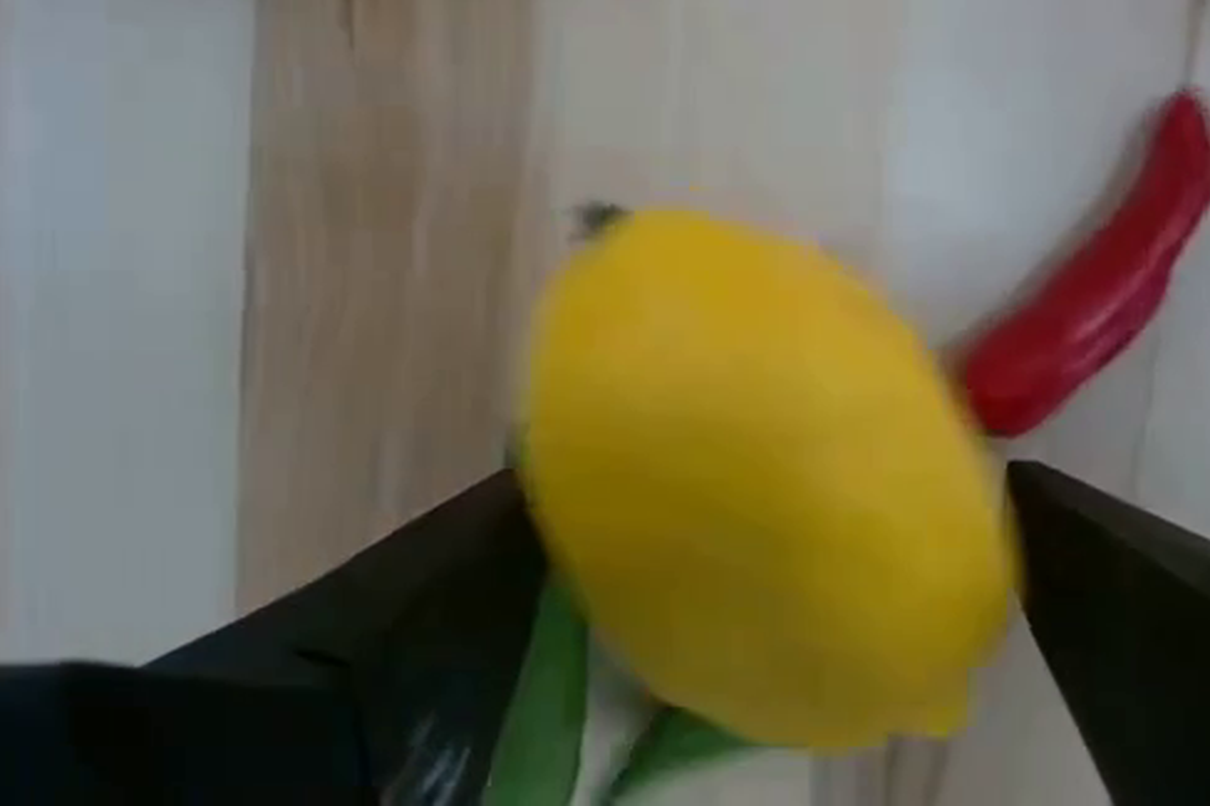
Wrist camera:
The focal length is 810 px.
**Question:** Compare the red chilli with the yellow lemon: which one is closer to the camera?
**Answer:** I'd say the yellow lemon.

**Question:** 2cm: is the yellow lemon wider than that?
**Answer:** Yep.

**Question:** how long is the yellow lemon
[cm]
**Answer:** around 5.9cm

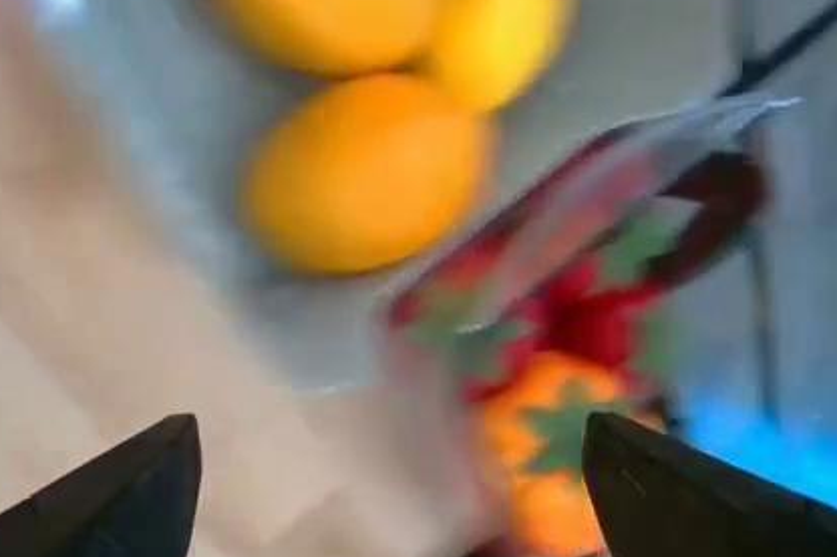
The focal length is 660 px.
**Question:** 4.9cm: is the fruit near <367, 175> wider than that?
**Answer:** Yep.

